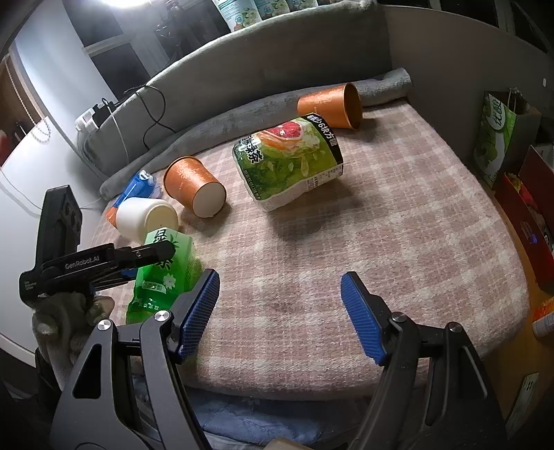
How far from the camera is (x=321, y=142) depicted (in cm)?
18.7

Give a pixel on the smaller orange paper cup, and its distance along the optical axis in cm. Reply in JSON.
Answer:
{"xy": [331, 104], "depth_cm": 25.2}

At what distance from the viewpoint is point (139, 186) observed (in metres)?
0.328

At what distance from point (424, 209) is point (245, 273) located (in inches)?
7.52

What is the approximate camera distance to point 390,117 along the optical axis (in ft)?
0.899

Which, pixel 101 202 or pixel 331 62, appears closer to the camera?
pixel 331 62

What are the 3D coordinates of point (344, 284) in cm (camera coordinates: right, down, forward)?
(3.7, 3.7, 11.1)

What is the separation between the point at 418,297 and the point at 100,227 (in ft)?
2.206

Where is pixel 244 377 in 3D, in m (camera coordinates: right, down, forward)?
(-0.029, 0.135, 0.143)

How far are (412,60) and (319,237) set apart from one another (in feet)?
1.312

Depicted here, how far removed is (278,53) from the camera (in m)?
0.294

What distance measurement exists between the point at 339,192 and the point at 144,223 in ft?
0.783

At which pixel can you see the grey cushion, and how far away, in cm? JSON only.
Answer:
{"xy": [241, 100], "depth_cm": 37.0}

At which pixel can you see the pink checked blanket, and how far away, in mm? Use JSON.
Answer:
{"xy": [398, 215], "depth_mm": 183}

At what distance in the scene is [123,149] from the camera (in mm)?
445

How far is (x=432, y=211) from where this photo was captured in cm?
16.9

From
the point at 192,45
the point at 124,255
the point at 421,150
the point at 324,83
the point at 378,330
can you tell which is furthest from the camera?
the point at 192,45

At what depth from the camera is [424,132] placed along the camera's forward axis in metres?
0.230

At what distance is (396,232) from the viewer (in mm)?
174

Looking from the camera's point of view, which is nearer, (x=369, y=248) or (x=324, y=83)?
(x=369, y=248)
